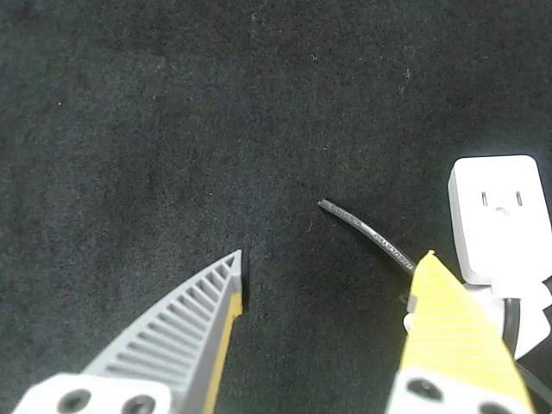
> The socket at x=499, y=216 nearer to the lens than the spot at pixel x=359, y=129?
Yes
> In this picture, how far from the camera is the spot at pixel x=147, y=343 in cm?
Maybe 8.8cm.
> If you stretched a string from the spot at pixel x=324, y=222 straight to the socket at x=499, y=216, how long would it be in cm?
About 6.6cm, straight-line.
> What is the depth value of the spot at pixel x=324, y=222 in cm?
16.9cm or so.
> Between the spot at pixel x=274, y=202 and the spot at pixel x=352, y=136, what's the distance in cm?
~4.5cm
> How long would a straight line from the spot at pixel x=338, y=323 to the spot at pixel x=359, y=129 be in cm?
8.4cm
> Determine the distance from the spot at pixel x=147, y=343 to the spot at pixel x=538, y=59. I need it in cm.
About 20.2cm apart.
